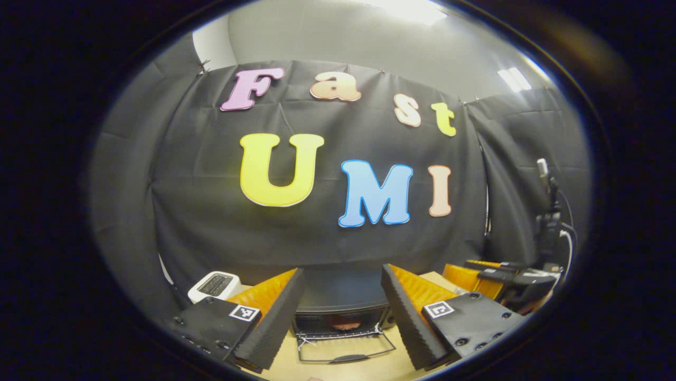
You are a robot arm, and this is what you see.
Out of the white toaster at pixel (214, 286) and the spot at (380, 80), which is closer in? Reply in plain English. Answer: Pretty sure it's the white toaster at pixel (214, 286).
Tell me the distance from the camera to the black electric oven at pixel (338, 297). Give it in metres. Reply in plain English. Answer: 0.394 m.
How far does the camera sit from the spot at (289, 137)? Give it in metres. Reply in plain English. Answer: The spot at (289, 137) sits about 0.659 m away.
Check: the spot at (351, 130) nearer than 0.3 m to camera? True or false? Answer: False
depth of the spot at (355, 98)
Give it in metres. Reply in plain English. Answer: About 0.718 m.
